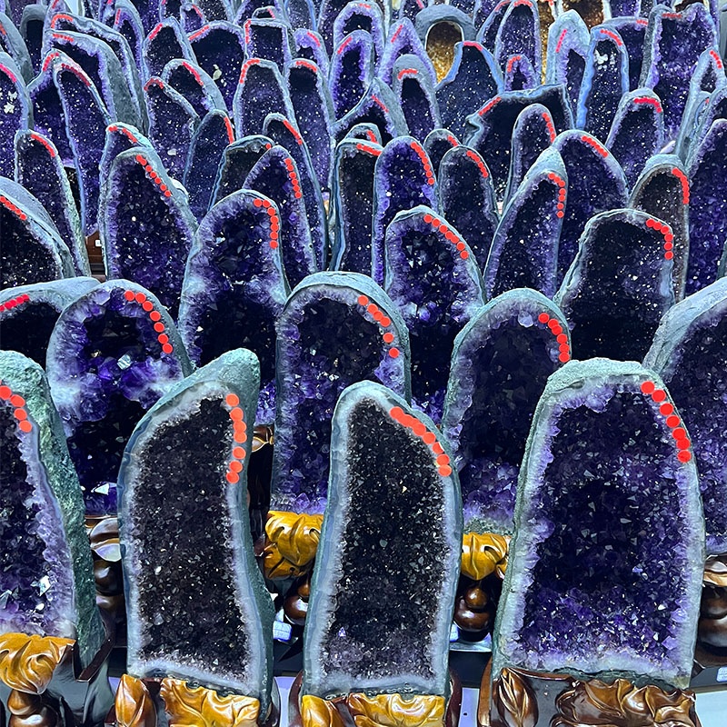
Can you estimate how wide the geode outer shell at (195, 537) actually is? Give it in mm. I'd put it at 166 mm.
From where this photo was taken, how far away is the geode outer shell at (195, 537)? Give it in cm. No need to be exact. About 147 cm from the camera.
